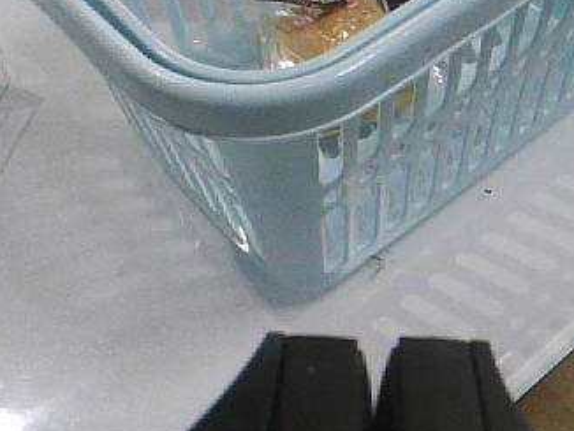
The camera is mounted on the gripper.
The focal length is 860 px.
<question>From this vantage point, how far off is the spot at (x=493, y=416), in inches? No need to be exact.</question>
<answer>Approx. 4 inches.</answer>
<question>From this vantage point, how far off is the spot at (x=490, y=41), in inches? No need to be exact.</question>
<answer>Approx. 14 inches.</answer>
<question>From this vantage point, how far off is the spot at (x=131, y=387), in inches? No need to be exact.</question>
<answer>Approx. 17 inches.</answer>
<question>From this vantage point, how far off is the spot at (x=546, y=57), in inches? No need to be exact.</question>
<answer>Approx. 16 inches.</answer>
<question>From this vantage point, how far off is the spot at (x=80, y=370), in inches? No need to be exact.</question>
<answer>Approx. 17 inches.</answer>
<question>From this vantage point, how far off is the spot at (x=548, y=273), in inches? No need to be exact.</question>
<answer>Approx. 17 inches.</answer>
